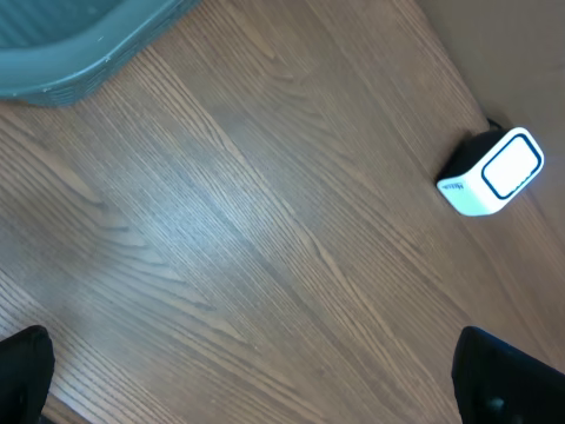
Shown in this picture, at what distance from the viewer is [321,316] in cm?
53.9

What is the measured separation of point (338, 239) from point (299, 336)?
143mm

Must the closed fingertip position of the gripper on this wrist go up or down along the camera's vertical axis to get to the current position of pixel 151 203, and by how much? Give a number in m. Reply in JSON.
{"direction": "up", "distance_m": 0.044}

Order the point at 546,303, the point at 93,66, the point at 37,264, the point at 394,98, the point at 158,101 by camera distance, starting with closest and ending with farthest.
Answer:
the point at 93,66 → the point at 37,264 → the point at 158,101 → the point at 394,98 → the point at 546,303

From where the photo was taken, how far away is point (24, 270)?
373 millimetres

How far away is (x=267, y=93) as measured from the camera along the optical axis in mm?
492

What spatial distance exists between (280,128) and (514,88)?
1.250 ft

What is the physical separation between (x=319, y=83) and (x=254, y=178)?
0.534ft

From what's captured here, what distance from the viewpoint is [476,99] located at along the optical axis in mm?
665

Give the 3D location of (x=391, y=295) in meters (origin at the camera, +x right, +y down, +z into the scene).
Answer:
(0.163, 0.126, 0.596)

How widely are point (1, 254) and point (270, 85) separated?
1.196 ft

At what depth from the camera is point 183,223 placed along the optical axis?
0.447 meters

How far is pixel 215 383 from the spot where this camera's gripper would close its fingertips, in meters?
0.425

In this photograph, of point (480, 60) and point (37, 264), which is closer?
point (37, 264)

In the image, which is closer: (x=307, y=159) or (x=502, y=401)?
(x=502, y=401)

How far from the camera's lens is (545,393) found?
0.068 m

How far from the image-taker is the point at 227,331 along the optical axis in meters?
0.476

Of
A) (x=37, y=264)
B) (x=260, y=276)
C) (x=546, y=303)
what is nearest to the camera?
(x=37, y=264)

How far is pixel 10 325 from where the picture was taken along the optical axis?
36.8 cm

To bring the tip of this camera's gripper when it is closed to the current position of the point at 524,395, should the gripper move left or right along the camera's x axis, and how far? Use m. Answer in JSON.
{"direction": "right", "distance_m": 0.054}

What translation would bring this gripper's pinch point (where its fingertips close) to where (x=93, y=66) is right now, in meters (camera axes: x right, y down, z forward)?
(-0.124, -0.138, 0.165)

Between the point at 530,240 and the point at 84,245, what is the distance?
752 millimetres

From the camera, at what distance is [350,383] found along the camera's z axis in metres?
0.566

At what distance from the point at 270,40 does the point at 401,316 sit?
0.445 meters

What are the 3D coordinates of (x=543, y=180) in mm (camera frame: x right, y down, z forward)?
(450, -54, 702)

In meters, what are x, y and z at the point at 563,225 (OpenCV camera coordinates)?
(0.512, 0.025, 0.746)
